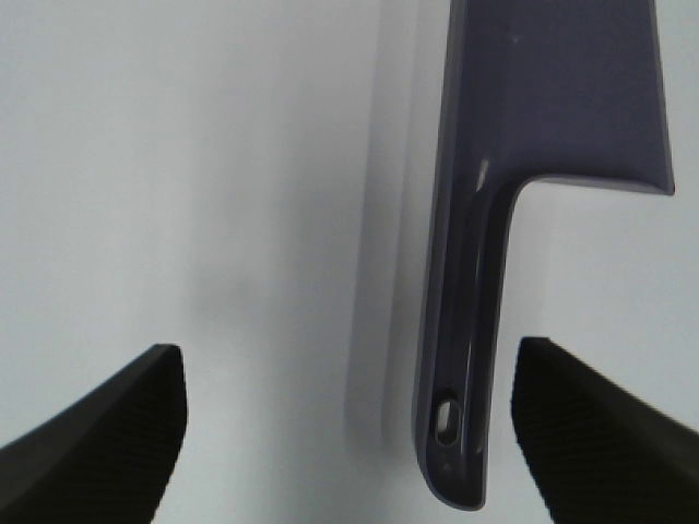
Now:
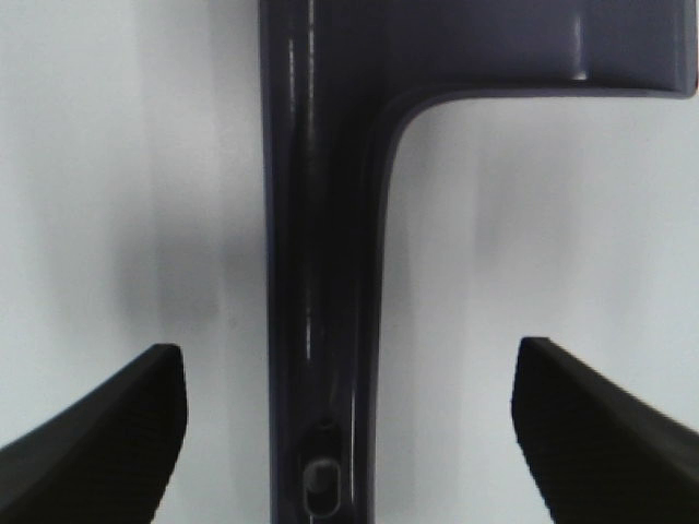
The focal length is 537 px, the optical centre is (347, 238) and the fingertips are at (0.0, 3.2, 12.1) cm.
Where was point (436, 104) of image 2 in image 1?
[531, 182]
